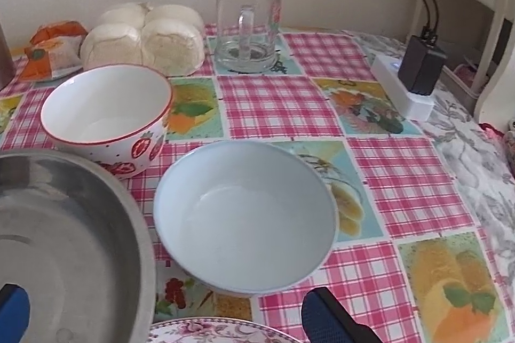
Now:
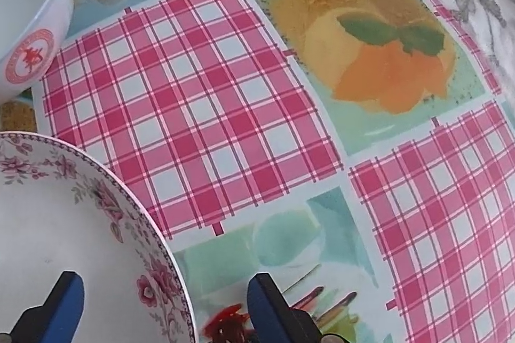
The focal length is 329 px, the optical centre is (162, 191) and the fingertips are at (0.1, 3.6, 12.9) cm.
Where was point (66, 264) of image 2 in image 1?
out of view
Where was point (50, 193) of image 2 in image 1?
out of view
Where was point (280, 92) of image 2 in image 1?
[407, 335]
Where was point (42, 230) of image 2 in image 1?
out of view
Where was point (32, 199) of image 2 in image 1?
out of view
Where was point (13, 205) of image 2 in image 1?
out of view
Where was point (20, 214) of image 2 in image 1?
out of view
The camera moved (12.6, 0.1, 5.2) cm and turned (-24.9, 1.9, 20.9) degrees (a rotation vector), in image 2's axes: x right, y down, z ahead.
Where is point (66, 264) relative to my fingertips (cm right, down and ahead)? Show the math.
In image 1: out of view, so can't triangulate
Estimated depth ≈ 13.5 cm
Right of the camera ≈ -4.2 cm
Down from the camera ≈ 3.2 cm
From the fingertips = (right, down, depth) - fingertips = (-4.2, 3.2, 13.5) - (0.1, 3.6, 12.9) = (-4.3, -0.4, 0.6) cm
Is that point where the fingertips would close? maybe
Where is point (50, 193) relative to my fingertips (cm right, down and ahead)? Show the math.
In image 1: out of view, so can't triangulate
Estimated depth ≈ 13.9 cm
Right of the camera ≈ -5.0 cm
Down from the camera ≈ 0.1 cm
From the fingertips = (right, down, depth) - fingertips = (-5.0, 0.1, 13.9) - (0.1, 3.6, 12.9) = (-5.1, -3.5, 1.0) cm
Is that point where the fingertips would close? no
